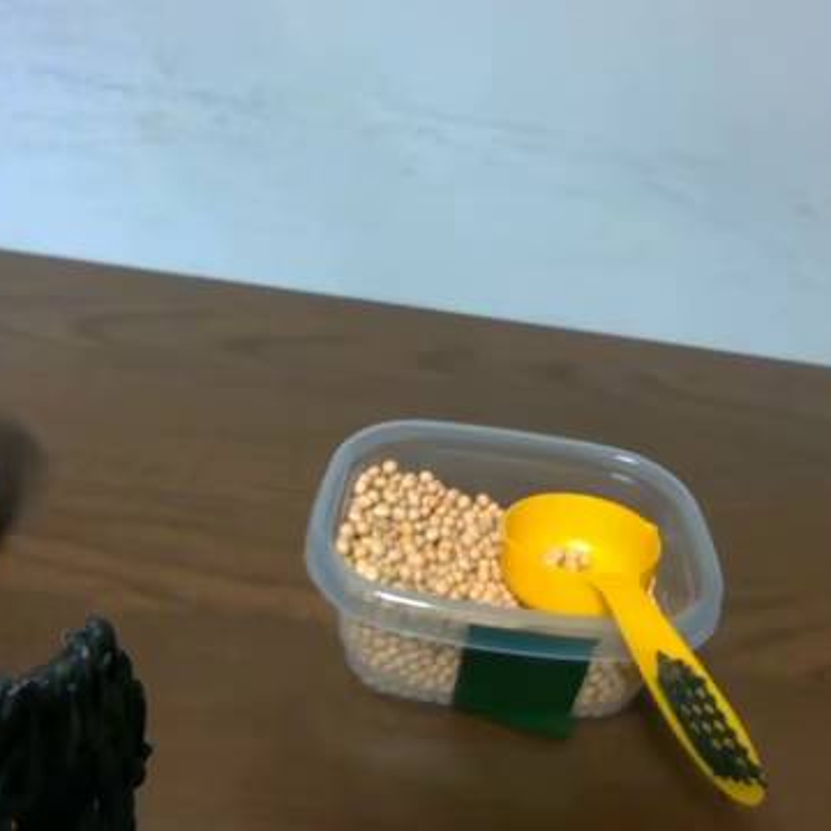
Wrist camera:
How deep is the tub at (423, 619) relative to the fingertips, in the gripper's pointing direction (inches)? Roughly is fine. 5in along the approach axis.
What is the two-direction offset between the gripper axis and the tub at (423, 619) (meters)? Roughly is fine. The gripper should go 0.02m to the left and 0.10m down.
